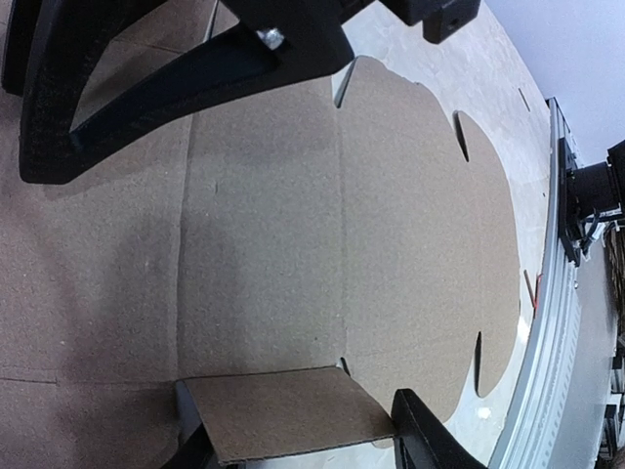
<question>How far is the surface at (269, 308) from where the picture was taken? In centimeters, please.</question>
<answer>11 cm.</answer>
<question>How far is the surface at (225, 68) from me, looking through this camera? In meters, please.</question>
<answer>0.06 m.</answer>
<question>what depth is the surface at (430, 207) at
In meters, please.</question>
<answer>0.17 m.</answer>
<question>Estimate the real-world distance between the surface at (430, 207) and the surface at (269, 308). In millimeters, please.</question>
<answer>105 mm.</answer>
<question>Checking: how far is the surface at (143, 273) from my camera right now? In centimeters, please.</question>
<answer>9 cm.</answer>
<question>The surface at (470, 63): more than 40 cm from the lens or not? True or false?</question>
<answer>False.</answer>
